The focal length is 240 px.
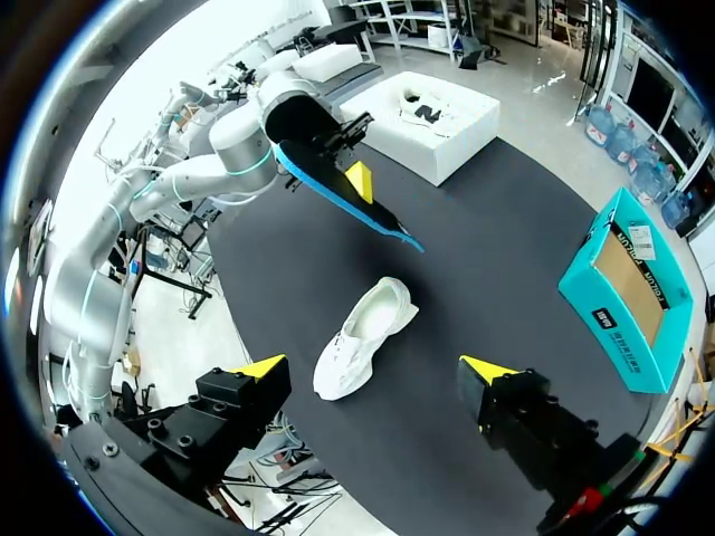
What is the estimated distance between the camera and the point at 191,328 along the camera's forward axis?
1686 mm

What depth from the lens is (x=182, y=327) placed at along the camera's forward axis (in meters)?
1.73

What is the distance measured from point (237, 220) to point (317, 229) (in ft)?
1.26

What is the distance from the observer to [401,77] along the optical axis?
1.951 ft

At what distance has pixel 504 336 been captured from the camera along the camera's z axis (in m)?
0.42

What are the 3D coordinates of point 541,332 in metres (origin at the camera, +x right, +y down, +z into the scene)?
(0.356, 0.122, 0.398)

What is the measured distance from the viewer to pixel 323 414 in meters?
0.46

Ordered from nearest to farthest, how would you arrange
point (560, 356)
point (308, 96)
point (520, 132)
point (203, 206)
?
point (308, 96) < point (560, 356) < point (203, 206) < point (520, 132)

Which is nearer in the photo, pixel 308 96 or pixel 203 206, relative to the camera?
pixel 308 96

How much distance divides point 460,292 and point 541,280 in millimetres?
196

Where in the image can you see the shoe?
(363, 336)

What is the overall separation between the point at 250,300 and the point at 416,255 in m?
0.48

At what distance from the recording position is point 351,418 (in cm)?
44.8

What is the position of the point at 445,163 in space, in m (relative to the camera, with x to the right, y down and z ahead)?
(0.171, -0.269, 0.504)

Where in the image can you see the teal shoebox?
[631, 290]

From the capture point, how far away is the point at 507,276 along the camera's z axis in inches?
17.93

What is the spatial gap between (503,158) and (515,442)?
0.71 metres

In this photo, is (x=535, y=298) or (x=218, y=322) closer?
(x=535, y=298)

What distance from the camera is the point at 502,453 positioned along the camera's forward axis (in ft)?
1.10
